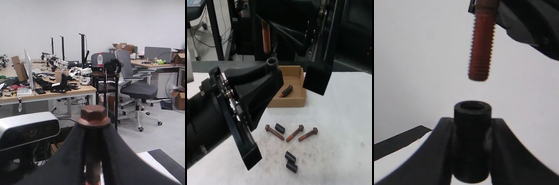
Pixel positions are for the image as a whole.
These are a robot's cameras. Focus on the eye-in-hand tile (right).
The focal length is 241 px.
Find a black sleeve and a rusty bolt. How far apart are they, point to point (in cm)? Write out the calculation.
Black sleeve: pixel (472, 132), depth ≈ 10.1 cm
Rusty bolt: pixel (482, 51), depth ≈ 8.1 cm
Gap in the image plane ≈ 3.3 cm
Depth gap = 10.1 − 8.1 = 2.0 cm
Straight-line distance = √(gap in the image plane² + depth gap²) = √(3.3² + 2.0²) = 3.9 cm
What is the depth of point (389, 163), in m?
0.68
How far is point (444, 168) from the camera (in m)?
0.09
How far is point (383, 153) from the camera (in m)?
0.72
